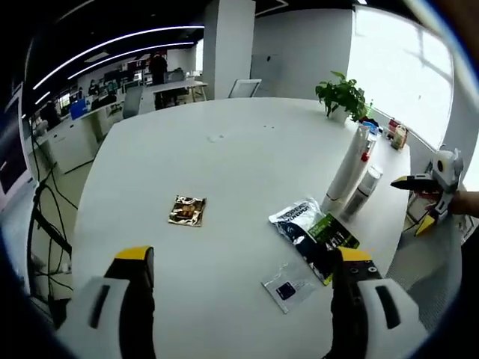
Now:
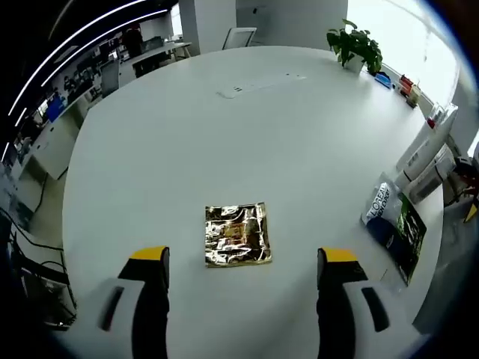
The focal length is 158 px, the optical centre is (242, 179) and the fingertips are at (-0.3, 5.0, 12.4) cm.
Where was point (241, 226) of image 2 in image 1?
[190, 207]
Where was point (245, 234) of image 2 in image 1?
[191, 211]
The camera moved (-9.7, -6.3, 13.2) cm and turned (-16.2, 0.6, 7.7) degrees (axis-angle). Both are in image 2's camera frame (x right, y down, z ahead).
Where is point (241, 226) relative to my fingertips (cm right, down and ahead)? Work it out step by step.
Same point in image 1: (190, 207)
Lens distortion: small
With the camera's turn undone = (190, 207) rotated by (16.2, -0.6, -7.7) degrees = (190, 169)
Shift in y = 169 − 226 = -57 px
Pixels from centre = 169 − 179 = -10 px
Depth = (focal length × move down − pixels from centre × move ahead) ÷ shift = (158 × (-6.3) − (-10) × 13.2) ÷ (-57) = (-995.4 − (-132)) ÷ (-57) = -863.4 ÷ (-57) = 15.1 cm
Right of the camera ≈ -0.1 cm
Down from the camera ≈ 4.7 cm
From the fingertips = (right, down, depth) − fingertips = (-0.1, 4.7, 15.1) − (-0.3, 5.0, 12.4) = (0.2, -0.3, 2.7) cm
Between the fingers? no
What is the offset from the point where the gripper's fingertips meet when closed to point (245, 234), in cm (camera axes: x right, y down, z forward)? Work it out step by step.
Same point in image 1: (191, 211)
Lens distortion: small
With the camera's turn undone = (191, 211) rotated by (16.2, -0.6, -7.7) degrees = (192, 173)
Shift in y = 173 − 234 = -61 px
Pixels from centre = 173 − 179 = -6 px
Depth = (focal length × move down − pixels from centre × move ahead) ÷ shift = (158 × (-6.3) − (-6) × 13.2) ÷ (-61) = (-995.4 − (-79.2)) ÷ (-61) = -916.2 ÷ (-61) = 15.0 cm
Right of the camera ≈ 0.3 cm
Down from the camera ≈ 5.5 cm
From the fingertips = (right, down, depth) − fingertips = (0.3, 5.5, 15.0) − (-0.3, 5.0, 12.4) = (0.6, 0.5, 2.6) cm
Between the fingers? no
